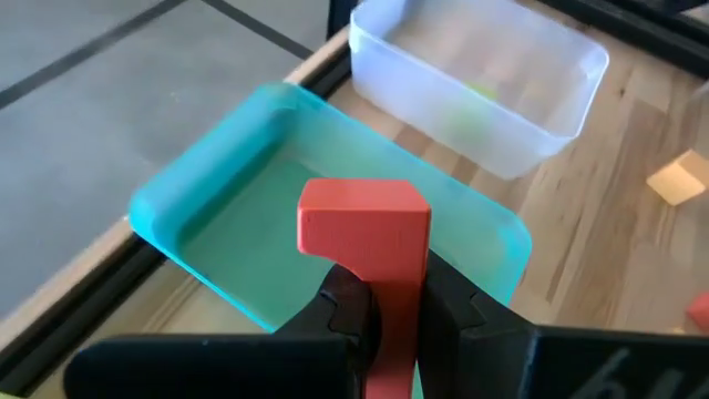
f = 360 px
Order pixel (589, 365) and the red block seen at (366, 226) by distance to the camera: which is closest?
pixel (589, 365)
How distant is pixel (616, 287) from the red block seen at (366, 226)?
about 27.2 centimetres
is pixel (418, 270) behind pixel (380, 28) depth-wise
nope
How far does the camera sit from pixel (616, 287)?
about 26.2 centimetres
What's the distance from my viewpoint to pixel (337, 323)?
about 6.3 centimetres
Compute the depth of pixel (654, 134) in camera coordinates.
about 34.8 centimetres
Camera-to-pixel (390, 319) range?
about 8.4 centimetres
